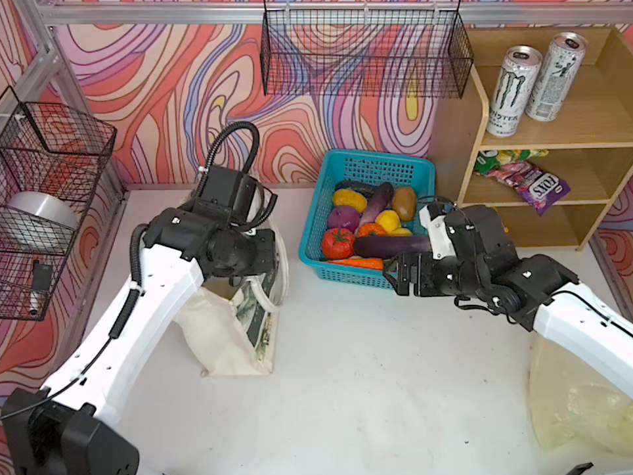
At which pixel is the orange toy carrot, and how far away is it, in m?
(356, 261), 1.002 m
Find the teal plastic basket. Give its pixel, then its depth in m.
(417, 172), 1.172 m
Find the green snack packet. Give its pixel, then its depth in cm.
(486, 161), 97.2 cm
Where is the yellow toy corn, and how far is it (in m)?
(343, 197), 1.157 m
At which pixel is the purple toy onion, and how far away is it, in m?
(343, 217), 1.089 m
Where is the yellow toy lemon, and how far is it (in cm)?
(391, 221), 110.2 cm
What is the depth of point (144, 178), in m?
1.264
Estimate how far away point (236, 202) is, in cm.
61.8
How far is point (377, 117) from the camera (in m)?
1.149
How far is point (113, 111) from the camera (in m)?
1.104
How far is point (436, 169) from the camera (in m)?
1.133
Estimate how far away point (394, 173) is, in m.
1.187
